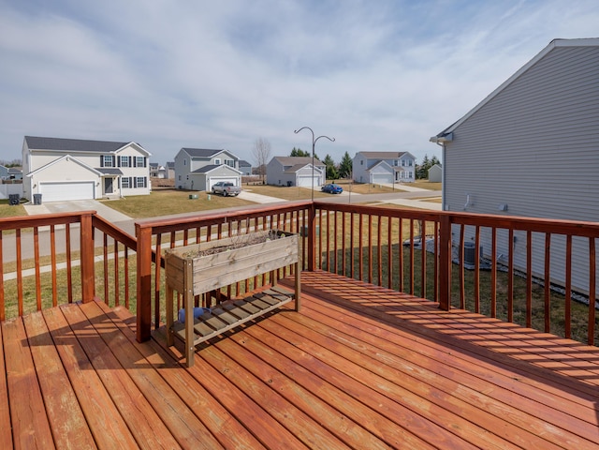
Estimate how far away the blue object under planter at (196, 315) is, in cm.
274.4
